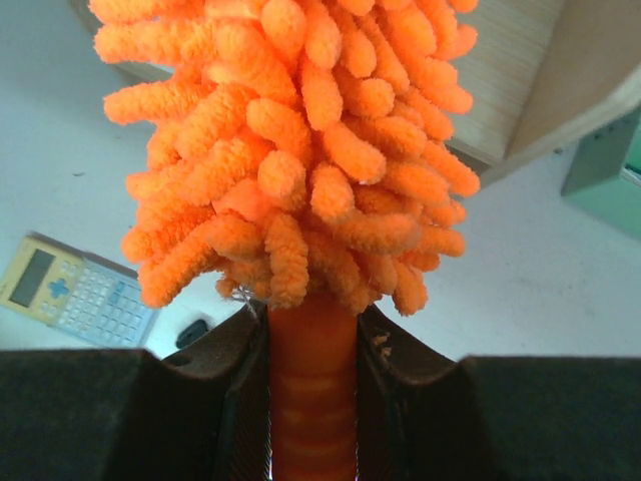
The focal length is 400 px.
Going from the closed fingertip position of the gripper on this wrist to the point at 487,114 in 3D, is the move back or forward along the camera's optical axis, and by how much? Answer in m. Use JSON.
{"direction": "forward", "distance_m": 0.084}

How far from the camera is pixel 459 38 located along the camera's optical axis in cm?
9.9

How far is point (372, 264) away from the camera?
9.3 cm

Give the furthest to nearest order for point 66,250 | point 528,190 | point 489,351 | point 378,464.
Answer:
point 528,190, point 489,351, point 66,250, point 378,464

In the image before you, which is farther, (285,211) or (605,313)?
(605,313)

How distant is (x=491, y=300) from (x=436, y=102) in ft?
1.41

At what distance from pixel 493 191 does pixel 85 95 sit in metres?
0.51

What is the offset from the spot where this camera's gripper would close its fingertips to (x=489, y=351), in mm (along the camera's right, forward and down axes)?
(203, 319, 109)

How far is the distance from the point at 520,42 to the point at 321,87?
0.23 metres

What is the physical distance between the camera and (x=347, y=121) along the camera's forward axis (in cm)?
8.7

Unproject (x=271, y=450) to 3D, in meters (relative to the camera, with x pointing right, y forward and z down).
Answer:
(-0.013, 0.108, 0.056)

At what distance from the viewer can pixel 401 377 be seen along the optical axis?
0.219 ft

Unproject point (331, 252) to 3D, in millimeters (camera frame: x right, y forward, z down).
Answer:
(3, 88, 2)

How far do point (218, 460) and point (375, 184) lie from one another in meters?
0.06

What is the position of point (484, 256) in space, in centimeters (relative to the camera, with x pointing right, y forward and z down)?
(20.2, 48.3, 1.4)

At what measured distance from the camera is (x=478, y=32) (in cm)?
24.0

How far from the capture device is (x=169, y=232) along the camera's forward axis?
0.273ft

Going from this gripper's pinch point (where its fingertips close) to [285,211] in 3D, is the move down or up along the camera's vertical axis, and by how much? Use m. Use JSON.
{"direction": "up", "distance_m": 0.024}

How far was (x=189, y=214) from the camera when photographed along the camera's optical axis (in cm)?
8.4

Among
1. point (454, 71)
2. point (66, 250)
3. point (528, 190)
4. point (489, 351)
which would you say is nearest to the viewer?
point (454, 71)

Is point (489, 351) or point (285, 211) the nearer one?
point (285, 211)

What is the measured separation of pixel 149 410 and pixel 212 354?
46 mm

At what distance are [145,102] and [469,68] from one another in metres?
0.21

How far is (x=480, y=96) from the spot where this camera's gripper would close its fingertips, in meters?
0.17

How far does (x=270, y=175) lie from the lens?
0.249ft

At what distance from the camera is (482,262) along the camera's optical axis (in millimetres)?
482
